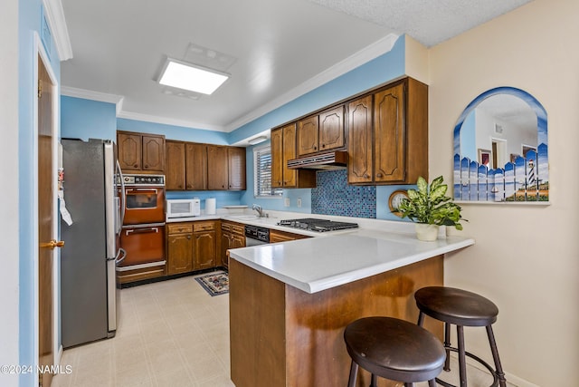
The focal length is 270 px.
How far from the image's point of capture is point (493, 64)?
76.1 inches

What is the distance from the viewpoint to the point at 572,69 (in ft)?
5.24

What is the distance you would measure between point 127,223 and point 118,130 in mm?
1356

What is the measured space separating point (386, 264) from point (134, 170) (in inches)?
152

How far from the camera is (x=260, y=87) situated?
10.6ft

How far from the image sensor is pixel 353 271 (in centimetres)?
125

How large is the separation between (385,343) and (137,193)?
3713mm

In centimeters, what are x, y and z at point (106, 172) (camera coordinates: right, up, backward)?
(-164, 19, -238)

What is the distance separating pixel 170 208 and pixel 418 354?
3888 millimetres

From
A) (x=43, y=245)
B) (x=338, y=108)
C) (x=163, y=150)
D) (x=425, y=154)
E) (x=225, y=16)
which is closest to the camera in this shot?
(x=43, y=245)

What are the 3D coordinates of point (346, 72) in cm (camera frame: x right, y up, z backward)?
(56, 120, -262)

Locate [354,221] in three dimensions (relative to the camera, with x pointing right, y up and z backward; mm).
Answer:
(709, -308, -2910)

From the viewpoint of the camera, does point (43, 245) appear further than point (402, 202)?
No

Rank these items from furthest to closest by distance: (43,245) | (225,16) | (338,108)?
(338,108), (225,16), (43,245)

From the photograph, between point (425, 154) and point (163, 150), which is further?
point (163, 150)

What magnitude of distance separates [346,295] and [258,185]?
3.55 m

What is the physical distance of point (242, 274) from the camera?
159cm

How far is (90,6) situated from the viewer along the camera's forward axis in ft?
5.92

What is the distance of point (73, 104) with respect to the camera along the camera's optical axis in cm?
325

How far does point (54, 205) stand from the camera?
1.90 meters

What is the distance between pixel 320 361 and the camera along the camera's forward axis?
1.37m

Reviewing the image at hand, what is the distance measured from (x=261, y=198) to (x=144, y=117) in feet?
7.54

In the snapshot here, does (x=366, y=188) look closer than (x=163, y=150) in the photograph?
Yes
